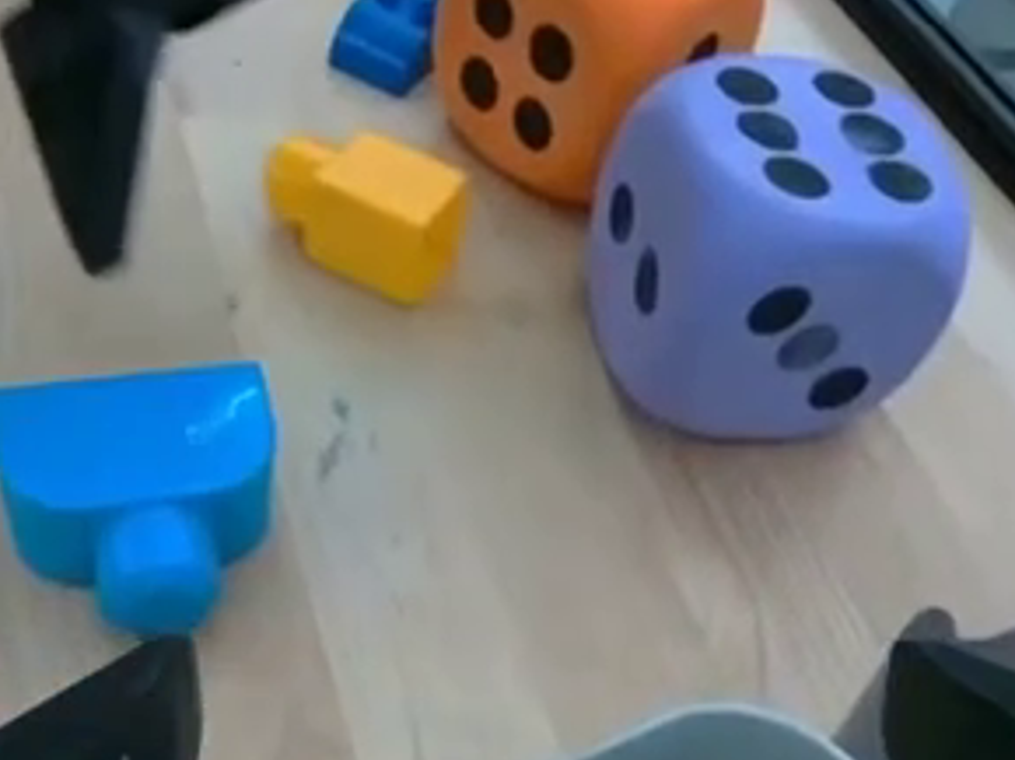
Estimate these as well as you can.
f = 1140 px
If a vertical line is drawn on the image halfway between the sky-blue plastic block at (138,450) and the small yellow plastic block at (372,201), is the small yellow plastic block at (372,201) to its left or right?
right

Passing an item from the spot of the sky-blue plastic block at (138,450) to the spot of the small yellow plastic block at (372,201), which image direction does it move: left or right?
right

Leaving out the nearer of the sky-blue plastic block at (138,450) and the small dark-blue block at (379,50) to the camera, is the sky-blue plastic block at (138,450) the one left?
no

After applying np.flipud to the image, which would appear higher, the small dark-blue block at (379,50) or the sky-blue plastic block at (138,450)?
the sky-blue plastic block

